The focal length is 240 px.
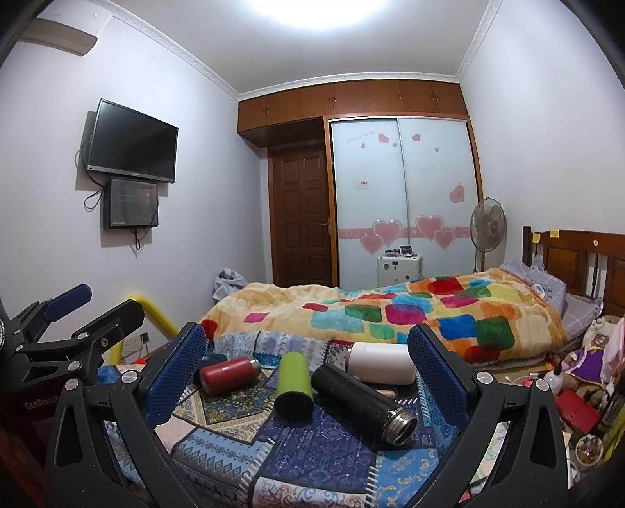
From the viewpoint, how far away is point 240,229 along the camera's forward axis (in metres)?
2.563

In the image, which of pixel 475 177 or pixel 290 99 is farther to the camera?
pixel 290 99

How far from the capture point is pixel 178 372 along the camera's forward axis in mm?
80

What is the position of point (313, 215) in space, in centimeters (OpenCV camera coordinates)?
(9.4, -53.7, 296.1)

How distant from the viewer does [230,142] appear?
7.584 feet

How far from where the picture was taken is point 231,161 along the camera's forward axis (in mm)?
2367

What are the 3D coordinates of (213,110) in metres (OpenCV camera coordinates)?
(-0.913, -1.482, 1.942)

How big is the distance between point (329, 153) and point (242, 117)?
115.0 centimetres

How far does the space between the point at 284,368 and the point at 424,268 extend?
2.044 metres

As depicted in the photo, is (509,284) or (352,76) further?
(352,76)

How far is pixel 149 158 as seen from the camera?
121.7 cm

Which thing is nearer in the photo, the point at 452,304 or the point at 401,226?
the point at 452,304

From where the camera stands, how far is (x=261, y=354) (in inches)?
27.84

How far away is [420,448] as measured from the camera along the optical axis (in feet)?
0.776

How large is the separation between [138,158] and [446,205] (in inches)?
99.01

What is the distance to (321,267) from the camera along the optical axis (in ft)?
9.834

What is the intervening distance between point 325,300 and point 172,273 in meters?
1.146

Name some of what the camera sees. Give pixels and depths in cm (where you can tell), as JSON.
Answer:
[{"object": "bed", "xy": [391, 313], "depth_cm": 87.7}, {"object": "wall-mounted television", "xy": [131, 142], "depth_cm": 104.5}, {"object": "brown panelled door", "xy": [302, 219], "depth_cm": 300.4}, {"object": "sliding wardrobe", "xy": [402, 203], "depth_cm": 211.5}, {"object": "standing fan", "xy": [487, 227], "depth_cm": 144.7}, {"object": "wooden headboard", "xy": [578, 258]}]
